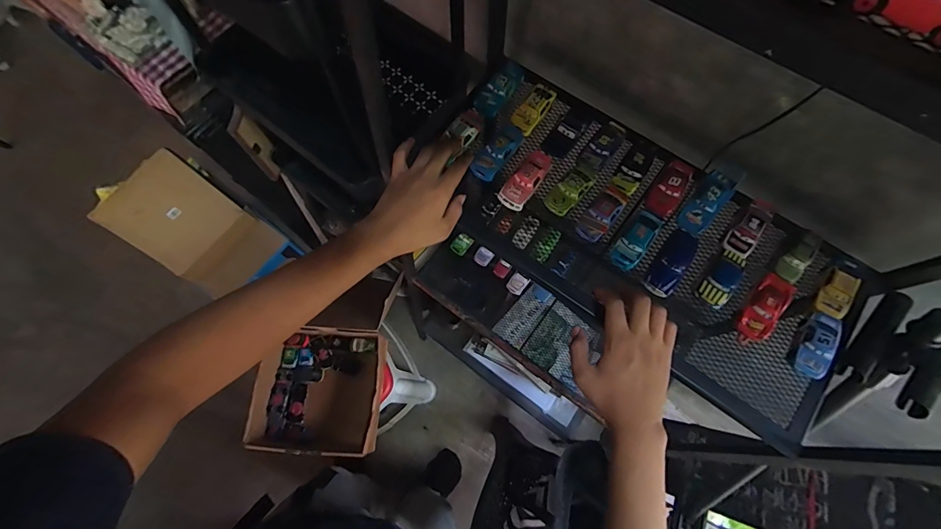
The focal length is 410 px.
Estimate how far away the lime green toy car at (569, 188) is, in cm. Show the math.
Edges: (588, 169), (550, 211)
Real size ≈ 7.0 cm
Apparent size = √((588 - 550)² + (211 - 169)²) = 57 px
Distance = focal length × real size / apparent size = 410 × 7.0 / 57 = 50.4 cm
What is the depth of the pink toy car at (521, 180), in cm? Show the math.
Edges: (545, 153), (505, 207)
Real size ≈ 8.4 cm
Apparent size = √((545 - 505)² + (207 - 153)²) = 67 px
Distance = focal length × real size / apparent size = 410 × 8.4 / 67 = 51.4 cm
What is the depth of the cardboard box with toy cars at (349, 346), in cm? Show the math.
Edges: (369, 275), (344, 456)
Real size ≈ 42.4 cm
Apparent size = √((369 - 344)² + (456 - 275)²) = 183 px
Distance = focal length × real size / apparent size = 410 × 42.4 / 183 = 95.0 cm
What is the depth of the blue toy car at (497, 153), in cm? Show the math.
Edges: (517, 127), (476, 177)
Real size ≈ 8.3 cm
Apparent size = √((517 - 476)² + (177 - 127)²) = 65 px
Distance = focal length × real size / apparent size = 410 × 8.3 / 65 = 52.4 cm
